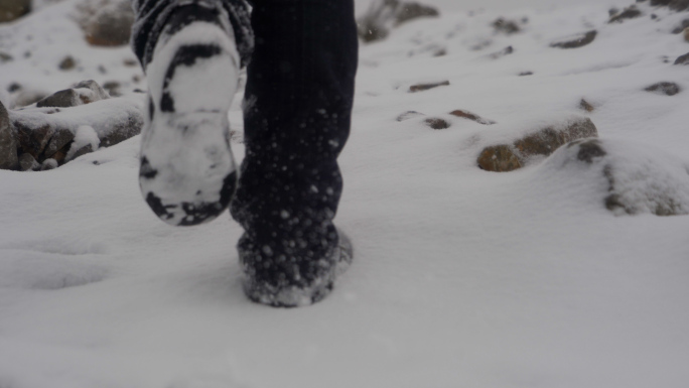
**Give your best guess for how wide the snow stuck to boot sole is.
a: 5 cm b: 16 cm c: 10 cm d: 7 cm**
c

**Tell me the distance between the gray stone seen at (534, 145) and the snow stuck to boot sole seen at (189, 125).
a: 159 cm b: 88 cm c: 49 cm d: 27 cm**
b

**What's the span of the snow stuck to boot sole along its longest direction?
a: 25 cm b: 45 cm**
a

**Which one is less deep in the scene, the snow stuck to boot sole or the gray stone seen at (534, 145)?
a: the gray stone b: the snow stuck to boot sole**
b

